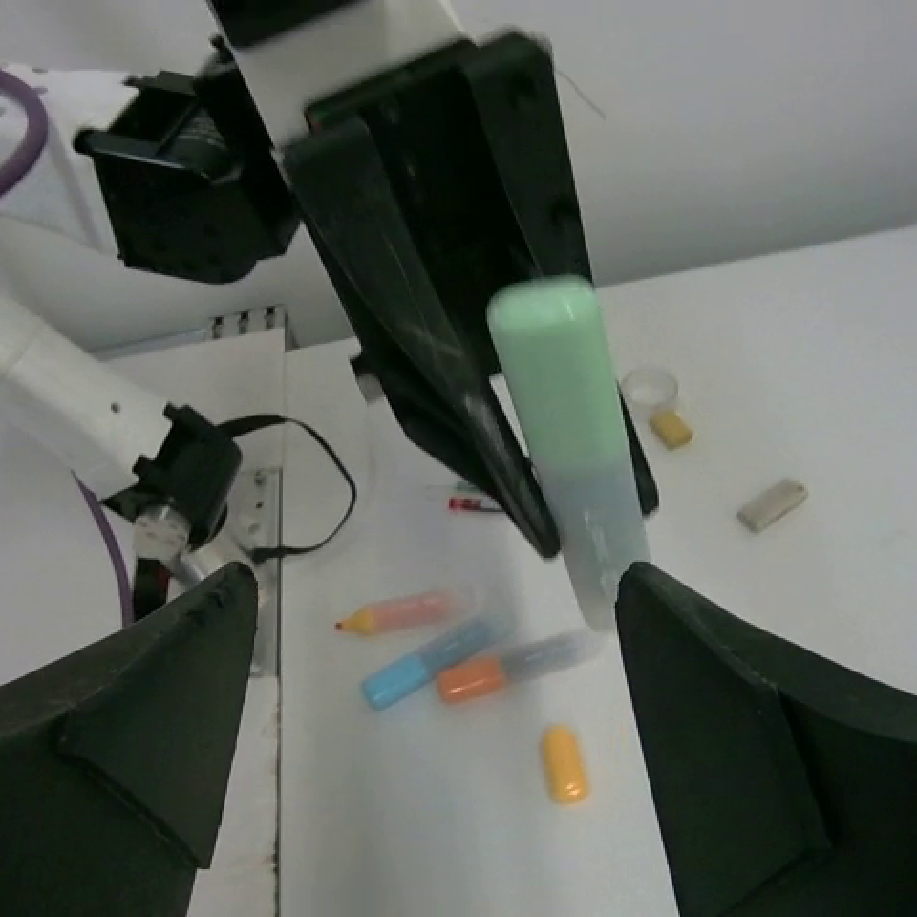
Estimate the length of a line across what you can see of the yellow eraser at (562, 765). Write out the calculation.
Physical span ≈ 4.8 cm
Edges: (553, 726), (572, 804)
Span in the image = sqrt((572 - 553)^2 + (804 - 726)^2) = 80 px
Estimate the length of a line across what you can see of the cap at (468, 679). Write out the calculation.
Physical span ≈ 4.6 cm
Edges: (438, 690), (501, 669)
Span in the image = sqrt((501 - 438)^2 + (690 - 669)^2) = 66 px
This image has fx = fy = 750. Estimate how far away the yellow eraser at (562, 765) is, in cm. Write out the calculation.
Depth = focal length * physical span / span in the image = 750 * 4.8 / 80 = 45.0 cm
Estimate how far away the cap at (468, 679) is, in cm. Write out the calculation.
Depth = focal length * physical span / span in the image = 750 * 4.6 / 66 = 52.3 cm
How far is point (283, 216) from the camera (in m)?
0.291
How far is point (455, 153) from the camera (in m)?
0.199
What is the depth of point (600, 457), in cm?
17.0
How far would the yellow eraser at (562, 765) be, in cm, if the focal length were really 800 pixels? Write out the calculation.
Depth = focal length * physical span / span in the image = 800 * 4.8 / 80 = 48.0 cm
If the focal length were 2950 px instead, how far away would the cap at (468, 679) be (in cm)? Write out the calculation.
Depth = focal length * physical span / span in the image = 2950 * 4.6 / 66 = 205.6 cm
